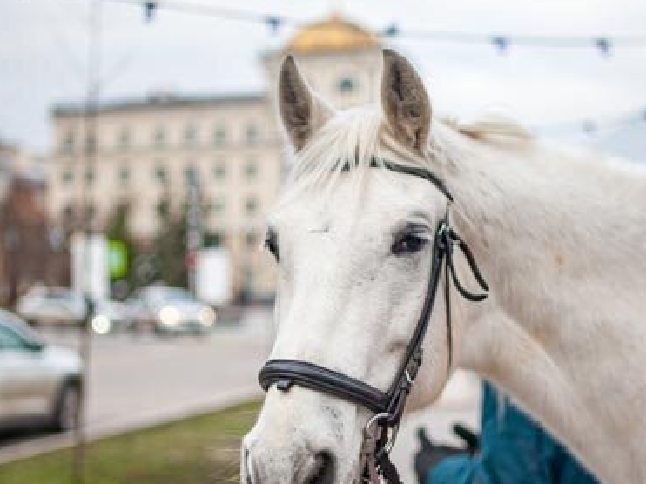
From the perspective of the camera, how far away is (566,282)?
2.04m

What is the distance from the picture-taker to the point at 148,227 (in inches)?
2915

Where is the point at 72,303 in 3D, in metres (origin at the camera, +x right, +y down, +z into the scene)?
(-10.95, 2.74, 39.63)

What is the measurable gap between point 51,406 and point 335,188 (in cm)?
1150

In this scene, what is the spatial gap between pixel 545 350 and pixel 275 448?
0.79m

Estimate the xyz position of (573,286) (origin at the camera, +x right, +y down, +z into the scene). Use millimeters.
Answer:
(596, 105, 2038)

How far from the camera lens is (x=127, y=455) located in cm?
1045

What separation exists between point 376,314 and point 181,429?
1112cm

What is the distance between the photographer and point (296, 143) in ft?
7.11

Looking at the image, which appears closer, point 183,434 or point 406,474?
point 406,474

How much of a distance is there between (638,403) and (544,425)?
257mm

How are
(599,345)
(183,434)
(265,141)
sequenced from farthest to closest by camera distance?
1. (265,141)
2. (183,434)
3. (599,345)

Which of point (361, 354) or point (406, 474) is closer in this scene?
point (361, 354)

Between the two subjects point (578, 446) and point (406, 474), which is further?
point (406, 474)

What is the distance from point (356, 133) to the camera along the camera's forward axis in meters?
1.97

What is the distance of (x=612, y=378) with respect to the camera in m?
1.97

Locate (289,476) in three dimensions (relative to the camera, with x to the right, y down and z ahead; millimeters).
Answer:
(-59, 418, 1561)

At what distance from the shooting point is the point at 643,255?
2.03m

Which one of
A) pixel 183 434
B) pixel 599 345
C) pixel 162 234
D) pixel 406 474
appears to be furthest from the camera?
pixel 162 234

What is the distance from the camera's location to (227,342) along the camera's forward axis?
3314cm

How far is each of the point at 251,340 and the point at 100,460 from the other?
24340 mm

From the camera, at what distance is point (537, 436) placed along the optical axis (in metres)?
2.51

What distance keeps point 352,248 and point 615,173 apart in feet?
2.60
